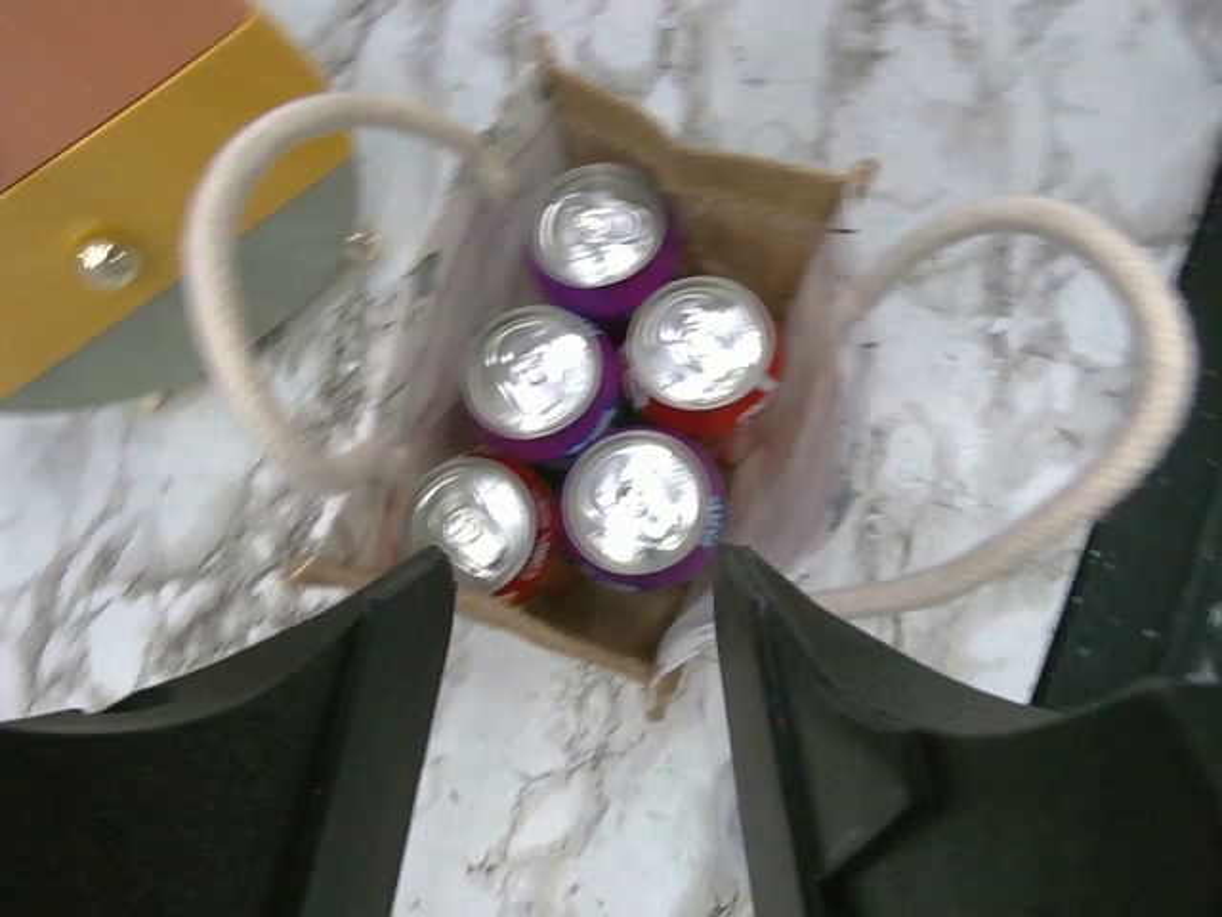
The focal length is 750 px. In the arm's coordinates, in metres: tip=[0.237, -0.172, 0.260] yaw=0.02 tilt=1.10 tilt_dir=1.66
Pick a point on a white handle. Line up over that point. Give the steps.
White handle: at (231, 176)
Spot straight below the gripper: (659, 607)
Offset right in the image ≈ -0.088 m
Offset up in the image ≈ 0.096 m
Image right, in the arm's axes = (cos(yaw), sin(yaw)) = (cos(0.02), sin(0.02)) = (1.000, 0.020)
Image up, in the arm's axes = (-sin(yaw), cos(yaw)) = (-0.020, 1.000)
Move = offset right × image right + offset up × image up = -0.088 × (1.000, 0.020) + 0.096 × (-0.020, 1.000) = (-0.090, 0.094) m
Target = tip + move = (0.237, -0.172) + (-0.090, 0.094) = (0.147, -0.078) m
Distance to move = √((-0.090)² + 0.094²) = 0.130 m
Already lined up (within 0.02 m)? 0.130 ≥ 0.02, so no
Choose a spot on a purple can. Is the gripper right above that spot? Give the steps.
Purple can: at (642, 501)
Spot straight below the gripper: (659, 607)
Offset right in the image ≈ 0.002 m
Offset up in the image ≈ 0.035 m
Image right, in the arm's axes = (cos(yaw), sin(yaw)) = (cos(0.02), sin(0.02)) = (1.000, 0.020)
Image up, in the arm's axes = (-sin(yaw), cos(yaw)) = (-0.020, 1.000)
Move = offset right × image right + offset up × image up = 0.002 × (1.000, 0.020) + 0.035 × (-0.020, 1.000) = (0.001, 0.035) m
Target = tip + move = (0.237, -0.172) + (0.001, 0.035) = (0.238, -0.137) m
Distance to move = √(0.001² + 0.035²) = 0.035 m
Lined up (within 0.02 m)? 0.035 ≥ 0.02, so no
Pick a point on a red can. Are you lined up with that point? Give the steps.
Red can: at (701, 348)
Spot straight below the gripper: (659, 607)
Offset right in the image ≈ 0.025 m
Offset up in the image ≈ 0.094 m
Image right, in the arm's axes = (cos(yaw), sin(yaw)) = (cos(0.02), sin(0.02)) = (1.000, 0.020)
Image up, in the arm's axes = (-sin(yaw), cos(yaw)) = (-0.020, 1.000)
Move = offset right × image right + offset up × image up = 0.025 × (1.000, 0.020) + 0.094 × (-0.020, 1.000) = (0.023, 0.095) m
Target = tip + move = (0.237, -0.172) + (0.023, 0.095) = (0.260, -0.077) m
Distance to move = √(0.023² + 0.095²) = 0.098 m
Lined up (within 0.02 m)? 0.098 ≥ 0.02, so no
